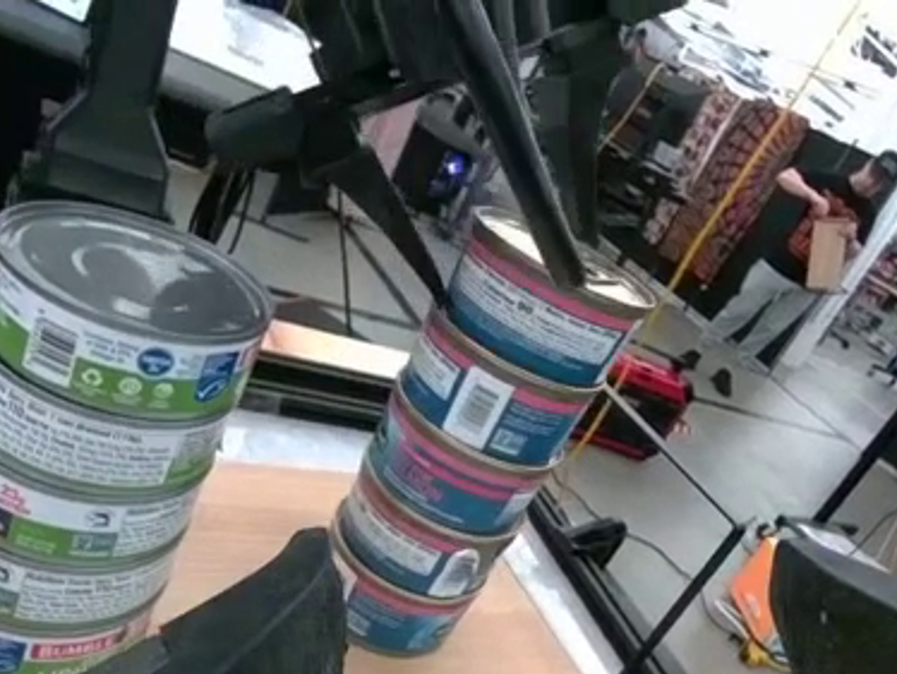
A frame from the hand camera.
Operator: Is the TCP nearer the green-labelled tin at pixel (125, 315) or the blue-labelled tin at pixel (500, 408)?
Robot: green-labelled tin
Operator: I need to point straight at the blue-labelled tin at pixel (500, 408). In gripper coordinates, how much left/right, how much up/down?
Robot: 1.3 cm to the left, 4.7 cm down
